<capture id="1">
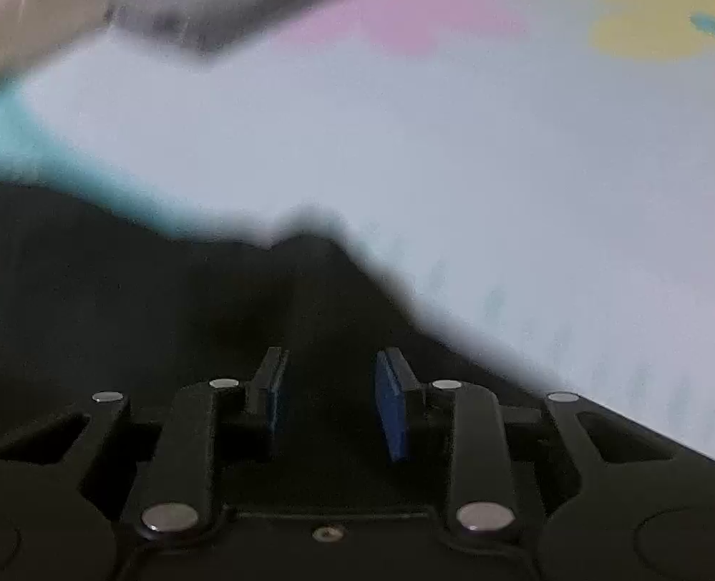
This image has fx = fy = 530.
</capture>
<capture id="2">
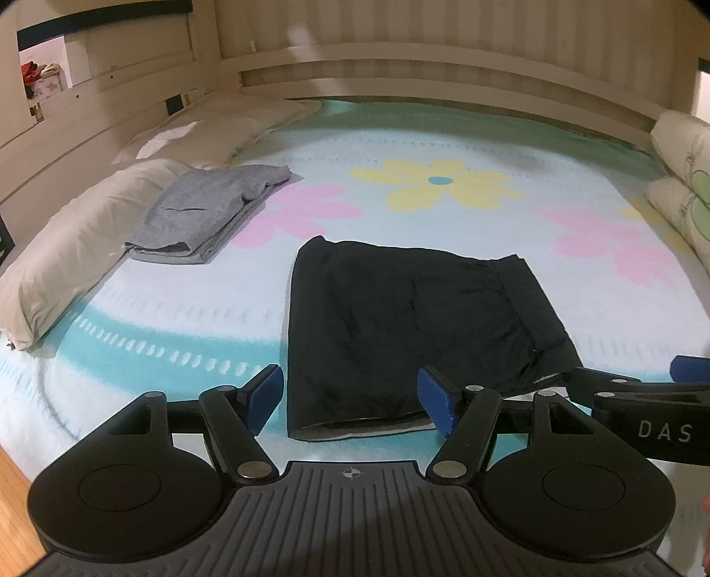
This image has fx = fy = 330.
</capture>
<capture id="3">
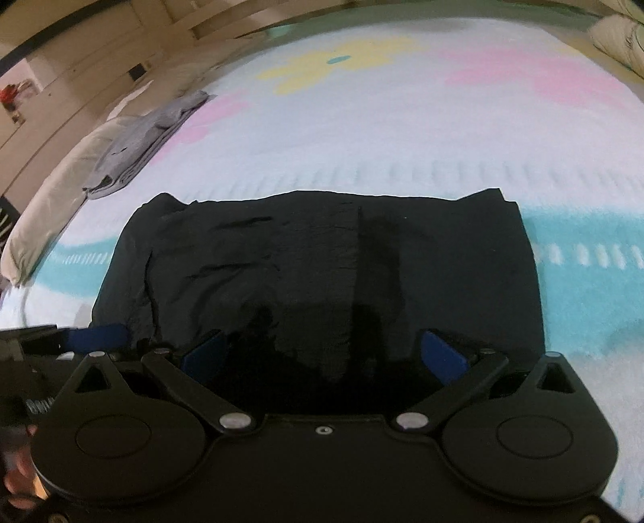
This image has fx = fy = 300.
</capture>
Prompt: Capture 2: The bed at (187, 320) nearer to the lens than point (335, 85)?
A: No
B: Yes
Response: B

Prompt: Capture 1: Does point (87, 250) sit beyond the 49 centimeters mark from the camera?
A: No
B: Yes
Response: A

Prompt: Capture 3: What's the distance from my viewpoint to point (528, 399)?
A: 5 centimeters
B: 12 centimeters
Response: A

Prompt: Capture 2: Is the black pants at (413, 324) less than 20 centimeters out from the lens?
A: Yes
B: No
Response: B

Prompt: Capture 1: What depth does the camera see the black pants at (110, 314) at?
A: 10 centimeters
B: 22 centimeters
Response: B

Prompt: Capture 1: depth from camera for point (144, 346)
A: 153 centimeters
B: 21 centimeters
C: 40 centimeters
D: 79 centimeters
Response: B

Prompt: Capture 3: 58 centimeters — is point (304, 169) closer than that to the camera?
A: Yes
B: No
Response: A

